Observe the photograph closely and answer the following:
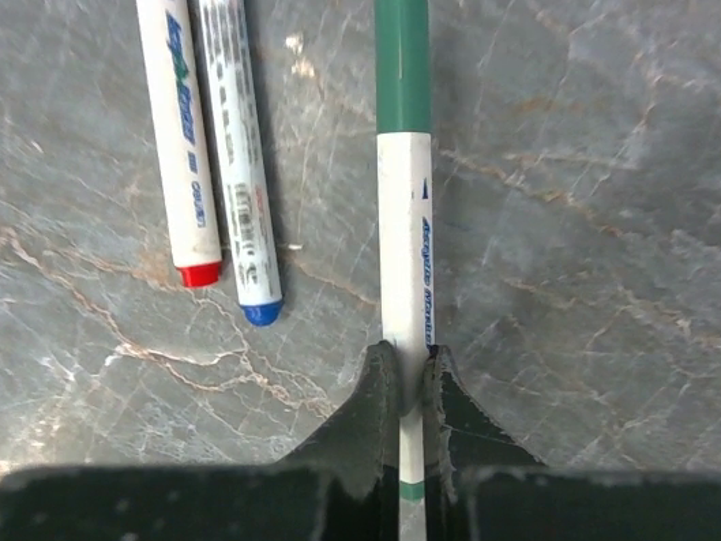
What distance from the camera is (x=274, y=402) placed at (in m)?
0.183

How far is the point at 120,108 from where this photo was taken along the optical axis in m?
0.176

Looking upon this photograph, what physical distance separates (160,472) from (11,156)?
17.9 centimetres

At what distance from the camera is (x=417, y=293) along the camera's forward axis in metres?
0.140

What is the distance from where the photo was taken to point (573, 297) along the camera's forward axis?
16.3 cm

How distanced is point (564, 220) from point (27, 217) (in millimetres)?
158

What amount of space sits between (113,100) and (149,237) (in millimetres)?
40

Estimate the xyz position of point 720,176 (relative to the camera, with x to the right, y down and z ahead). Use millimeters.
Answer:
(98, -26, 151)

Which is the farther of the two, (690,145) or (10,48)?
(10,48)

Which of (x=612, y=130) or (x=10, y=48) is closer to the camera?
(x=612, y=130)

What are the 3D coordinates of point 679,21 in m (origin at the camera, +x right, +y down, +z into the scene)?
(0.083, -0.065, 0.147)

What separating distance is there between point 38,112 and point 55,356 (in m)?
0.073

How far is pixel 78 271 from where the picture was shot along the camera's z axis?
0.614 feet

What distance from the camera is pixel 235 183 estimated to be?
6.36 inches

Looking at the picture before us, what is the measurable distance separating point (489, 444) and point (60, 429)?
16.4cm

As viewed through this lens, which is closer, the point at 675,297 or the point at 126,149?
the point at 675,297

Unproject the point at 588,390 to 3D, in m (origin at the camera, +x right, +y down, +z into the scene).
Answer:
(0.067, 0.035, 0.166)

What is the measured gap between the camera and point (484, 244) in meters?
0.165

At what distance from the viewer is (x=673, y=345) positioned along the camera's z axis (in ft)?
0.524

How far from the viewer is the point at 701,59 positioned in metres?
0.147

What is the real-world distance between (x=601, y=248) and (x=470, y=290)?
0.126ft
